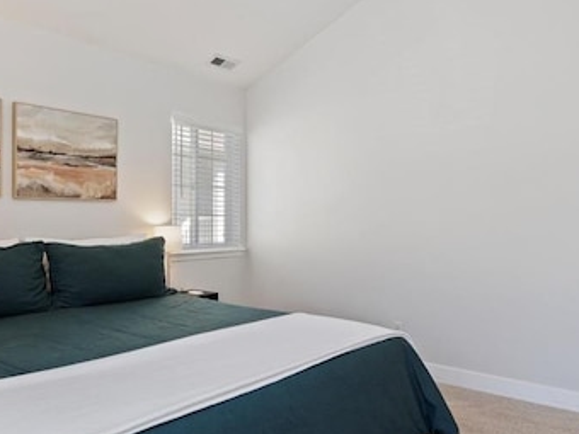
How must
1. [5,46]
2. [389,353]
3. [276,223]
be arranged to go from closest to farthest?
1. [389,353]
2. [5,46]
3. [276,223]

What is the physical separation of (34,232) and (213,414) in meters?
2.38

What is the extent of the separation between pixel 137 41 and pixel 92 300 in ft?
6.67

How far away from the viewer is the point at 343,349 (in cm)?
195

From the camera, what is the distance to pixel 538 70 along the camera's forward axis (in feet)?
11.2

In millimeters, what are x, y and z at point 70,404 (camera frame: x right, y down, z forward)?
(-579, 494, 1220)

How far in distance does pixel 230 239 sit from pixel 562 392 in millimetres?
2820

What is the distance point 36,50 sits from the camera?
10.3ft

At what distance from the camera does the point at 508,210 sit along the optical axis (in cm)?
351

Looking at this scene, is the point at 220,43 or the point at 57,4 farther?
the point at 220,43

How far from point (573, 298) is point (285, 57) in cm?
289

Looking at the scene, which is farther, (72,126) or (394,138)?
(394,138)

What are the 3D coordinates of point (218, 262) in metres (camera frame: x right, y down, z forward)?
(-0.68, 0.43, 4.54)

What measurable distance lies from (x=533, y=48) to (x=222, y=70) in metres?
2.37

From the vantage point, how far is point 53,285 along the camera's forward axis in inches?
105

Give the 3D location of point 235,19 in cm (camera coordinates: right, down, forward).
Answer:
(-43, -151, 375)

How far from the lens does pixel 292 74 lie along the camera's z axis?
448 cm

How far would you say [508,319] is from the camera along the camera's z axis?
11.5ft

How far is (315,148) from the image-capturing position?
14.3 feet

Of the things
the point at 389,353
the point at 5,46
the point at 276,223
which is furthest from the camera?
the point at 276,223

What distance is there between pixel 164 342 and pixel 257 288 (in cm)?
286

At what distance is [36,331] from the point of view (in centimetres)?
203

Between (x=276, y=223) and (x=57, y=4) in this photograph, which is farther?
(x=276, y=223)
